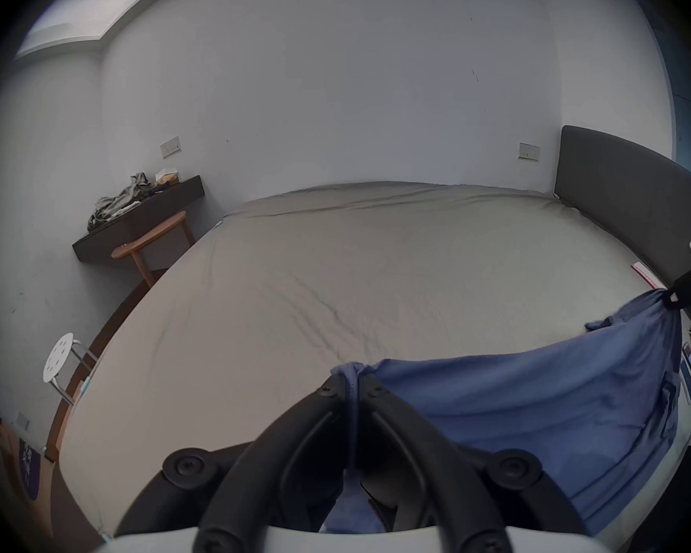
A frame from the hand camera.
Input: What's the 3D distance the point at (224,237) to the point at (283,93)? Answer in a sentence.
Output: In the real scene, the point at (224,237) and the point at (283,93) are separated by 79.0 cm, point to point.
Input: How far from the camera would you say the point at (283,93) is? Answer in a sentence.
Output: Along the camera's viewing axis, the point at (283,93) is 87.1 cm out.
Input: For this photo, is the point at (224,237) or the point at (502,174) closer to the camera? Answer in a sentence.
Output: Measured from the camera, the closer of the point at (224,237) and the point at (502,174) is the point at (224,237).
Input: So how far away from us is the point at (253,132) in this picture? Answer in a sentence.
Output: The camera sees the point at (253,132) at a depth of 99.3 cm.
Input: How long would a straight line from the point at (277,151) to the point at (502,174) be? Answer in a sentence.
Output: As the crow flies, the point at (277,151) to the point at (502,174) is 129.9 cm.
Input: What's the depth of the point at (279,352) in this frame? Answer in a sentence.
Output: The estimated depth of the point at (279,352) from the camera is 35.9 cm.
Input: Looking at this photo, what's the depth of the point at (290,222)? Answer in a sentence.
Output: The estimated depth of the point at (290,222) from the camera is 83.5 cm.
